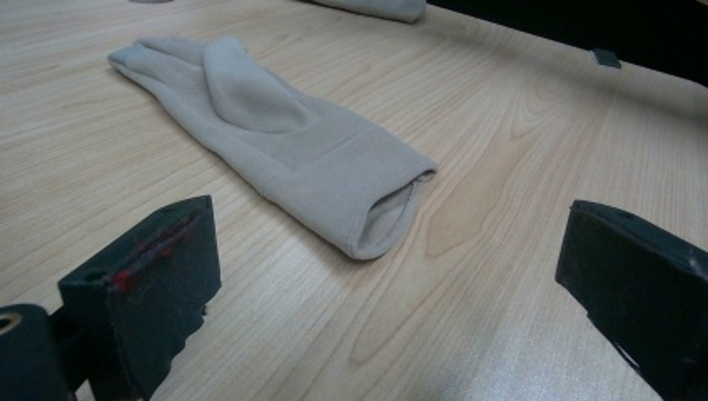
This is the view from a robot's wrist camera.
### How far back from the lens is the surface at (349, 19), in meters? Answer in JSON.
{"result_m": 0.387}

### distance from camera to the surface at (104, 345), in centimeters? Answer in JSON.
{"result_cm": 5.8}

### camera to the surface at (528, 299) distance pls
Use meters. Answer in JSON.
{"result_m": 0.148}

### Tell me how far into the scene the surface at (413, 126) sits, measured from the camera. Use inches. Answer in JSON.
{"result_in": 9.5}

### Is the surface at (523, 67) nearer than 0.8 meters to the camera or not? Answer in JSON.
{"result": true}

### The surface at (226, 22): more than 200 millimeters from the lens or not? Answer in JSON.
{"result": true}

